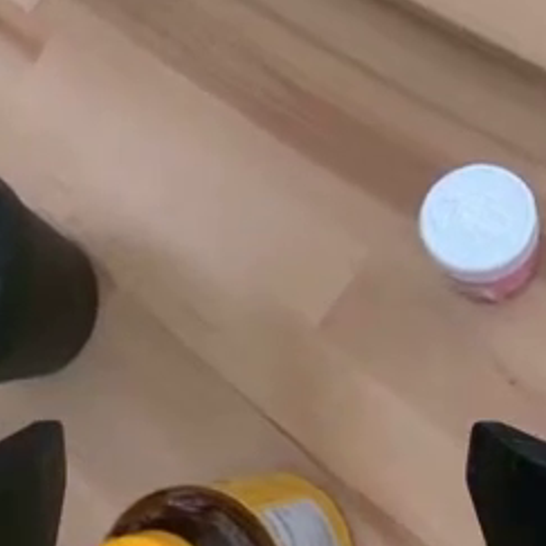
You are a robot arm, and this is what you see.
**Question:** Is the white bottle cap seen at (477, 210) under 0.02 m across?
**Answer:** No.

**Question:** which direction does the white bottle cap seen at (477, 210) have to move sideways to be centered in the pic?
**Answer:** left

